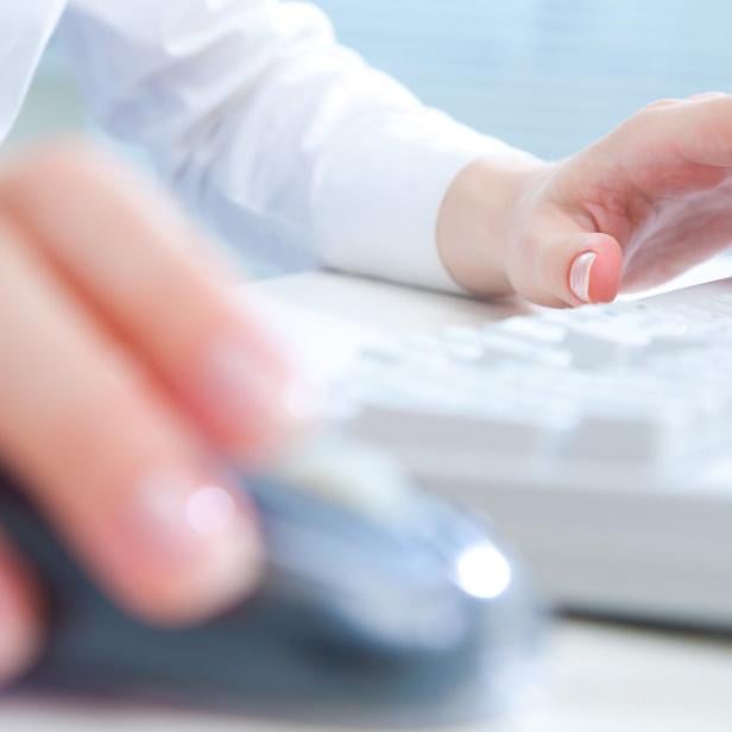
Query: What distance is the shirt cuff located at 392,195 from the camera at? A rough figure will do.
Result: 97 cm
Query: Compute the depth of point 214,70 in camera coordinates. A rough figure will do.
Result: 109 cm
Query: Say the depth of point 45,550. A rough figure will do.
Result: 50 cm
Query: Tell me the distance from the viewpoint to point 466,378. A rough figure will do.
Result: 60 cm
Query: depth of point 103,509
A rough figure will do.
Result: 48 cm
